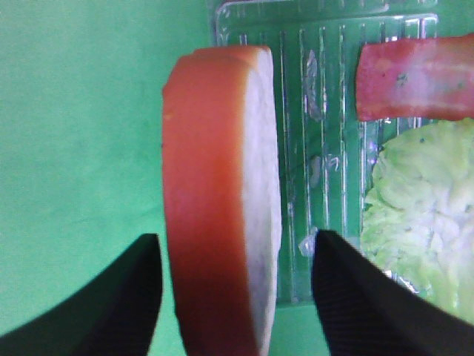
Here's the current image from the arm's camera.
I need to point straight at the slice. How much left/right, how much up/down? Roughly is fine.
Adjust 3 mm left and 37 mm up.

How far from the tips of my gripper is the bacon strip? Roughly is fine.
156 mm away.

